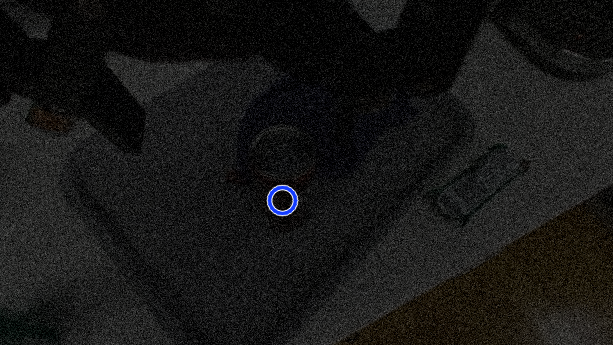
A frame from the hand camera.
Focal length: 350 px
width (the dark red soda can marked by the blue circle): 52 millimeters
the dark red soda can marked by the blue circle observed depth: 291 millimeters
